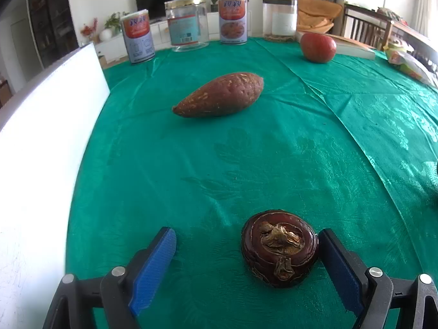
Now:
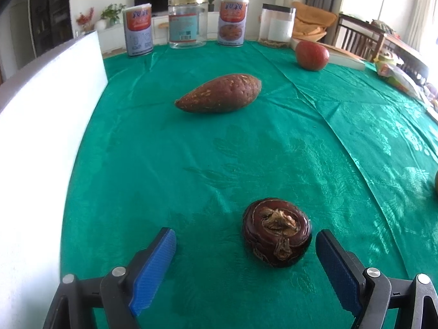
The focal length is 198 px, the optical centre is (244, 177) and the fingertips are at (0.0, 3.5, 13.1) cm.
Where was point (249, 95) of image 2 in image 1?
[250, 94]
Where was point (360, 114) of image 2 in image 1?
[374, 106]
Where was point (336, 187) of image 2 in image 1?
[349, 190]
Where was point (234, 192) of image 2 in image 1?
[235, 202]
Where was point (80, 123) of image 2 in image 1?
[82, 135]
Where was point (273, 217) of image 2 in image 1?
[272, 234]
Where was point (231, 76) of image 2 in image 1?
[229, 76]
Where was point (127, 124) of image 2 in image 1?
[128, 135]
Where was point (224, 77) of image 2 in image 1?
[222, 77]
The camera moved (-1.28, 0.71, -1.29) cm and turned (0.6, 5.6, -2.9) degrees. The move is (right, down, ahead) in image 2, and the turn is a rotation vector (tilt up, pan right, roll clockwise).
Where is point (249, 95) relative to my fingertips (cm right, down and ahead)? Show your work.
Match in image 1: (250, 94)
Lens distortion: small
Without the rotation = (250, 94) rotated by (-0.6, -5.6, 2.9) degrees = (235, 96)
Parallax in x = 235 − 249 = -14 px
Pixels from centre = 235 − 244 = -9 px
Depth = (focal length × move right − pixels from centre × move ahead) / parallax = (198 × (-1.28) − (-9) × (-1.29)) / (-14) = (-253.44 − 11.61) / (-14) = -265.05 / (-14) = 18.9 cm
Right of the camera ≈ 0.5 cm
Down from the camera ≈ -8.3 cm
Offset = (right, down, depth) − fingertips = (0.5, -8.3, 18.9) − (0.0, 3.5, 13.1) = (0.5, -11.8, 5.8) cm
Is that point where the fingertips would close? no
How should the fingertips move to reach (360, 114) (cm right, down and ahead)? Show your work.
Match in image 1: (374, 106)
Lens distortion: too large to triangulate
Depth ≈ 24.9 cm
Right of the camera ≈ 17.5 cm
Down from the camera ≈ -9.3 cm
Offset = (right, down, depth) − fingertips = (17.5, -9.3, 24.9) − (0.0, 3.5, 13.1) = (17.5, -12.8, 11.8) cm
Is that point where the fingertips would close? no
